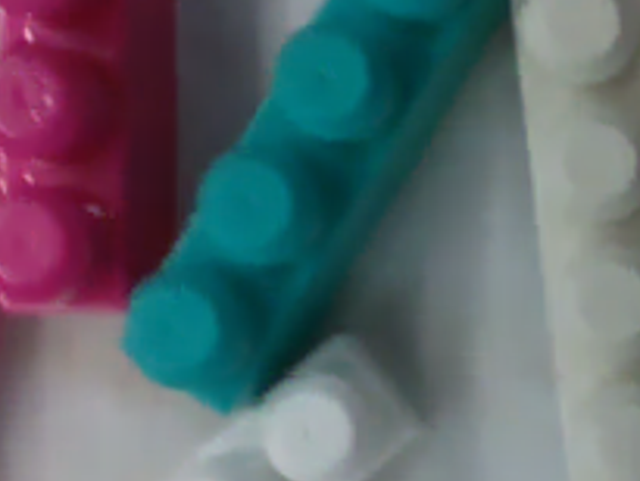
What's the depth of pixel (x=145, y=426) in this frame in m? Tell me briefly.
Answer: The estimated depth of pixel (x=145, y=426) from the camera is 0.377 m.
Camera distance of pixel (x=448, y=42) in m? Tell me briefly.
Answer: Pixel (x=448, y=42) sits 0.324 m from the camera.
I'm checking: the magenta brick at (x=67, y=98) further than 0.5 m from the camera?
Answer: no
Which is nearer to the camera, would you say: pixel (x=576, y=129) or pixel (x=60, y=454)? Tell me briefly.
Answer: The nearer to the camera, of pixel (x=576, y=129) and pixel (x=60, y=454), is pixel (x=576, y=129).
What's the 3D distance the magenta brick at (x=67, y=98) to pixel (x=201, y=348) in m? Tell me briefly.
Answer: The Euclidean distance from the magenta brick at (x=67, y=98) to pixel (x=201, y=348) measures 0.064 m.
